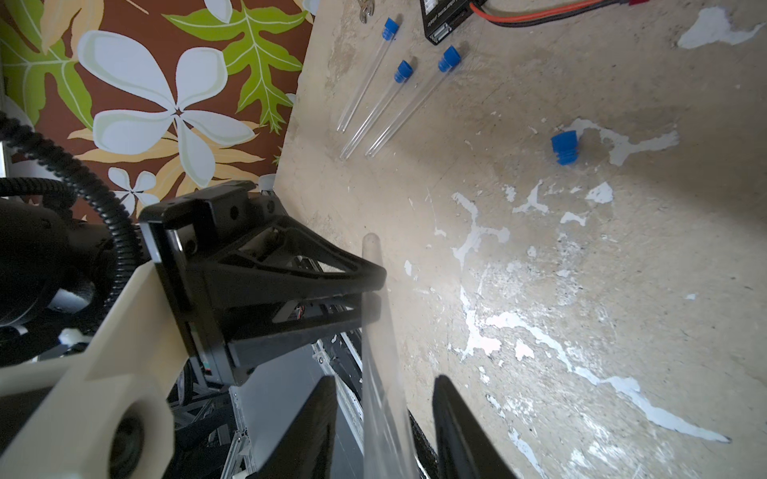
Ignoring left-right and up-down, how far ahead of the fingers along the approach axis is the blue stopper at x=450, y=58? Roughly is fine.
26 centimetres along the approach axis.
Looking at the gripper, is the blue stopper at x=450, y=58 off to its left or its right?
Right, that's it.
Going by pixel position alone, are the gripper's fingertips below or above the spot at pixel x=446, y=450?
The gripper's fingertips appear above the spot at pixel x=446, y=450 in the frame.
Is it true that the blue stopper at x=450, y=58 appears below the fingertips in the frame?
No.
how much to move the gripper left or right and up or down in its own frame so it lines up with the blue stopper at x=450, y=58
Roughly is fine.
Move 7 centimetres right and 12 centimetres up.
